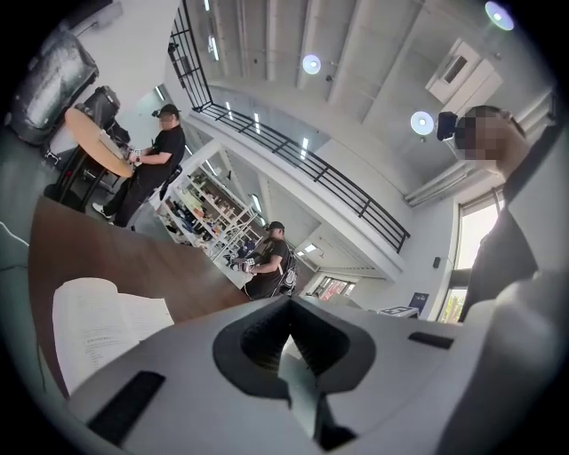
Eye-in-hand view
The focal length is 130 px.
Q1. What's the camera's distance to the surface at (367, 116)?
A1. about 2.86 meters

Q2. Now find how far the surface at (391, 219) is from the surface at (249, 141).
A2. about 3.78 meters

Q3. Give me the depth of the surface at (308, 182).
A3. about 2.54 meters

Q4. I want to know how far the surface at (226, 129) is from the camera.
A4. about 2.90 meters

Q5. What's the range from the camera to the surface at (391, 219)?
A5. about 2.66 meters

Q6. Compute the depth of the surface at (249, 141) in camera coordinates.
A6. about 2.77 meters

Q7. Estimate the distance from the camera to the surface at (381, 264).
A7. about 2.28 meters

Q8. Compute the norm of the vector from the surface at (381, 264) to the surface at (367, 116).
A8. about 3.98 meters

